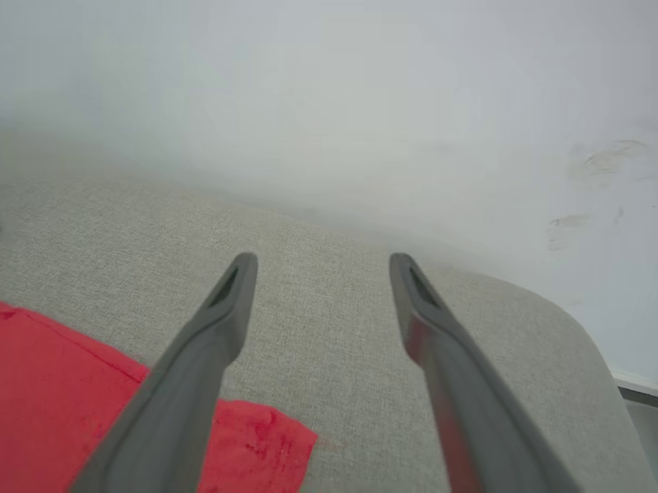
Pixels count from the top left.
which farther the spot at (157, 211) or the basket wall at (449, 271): no basket wall in this image
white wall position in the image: (363, 103)
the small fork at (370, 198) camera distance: can't see any small fork
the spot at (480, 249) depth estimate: 0.528 m
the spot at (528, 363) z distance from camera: 0.307 m
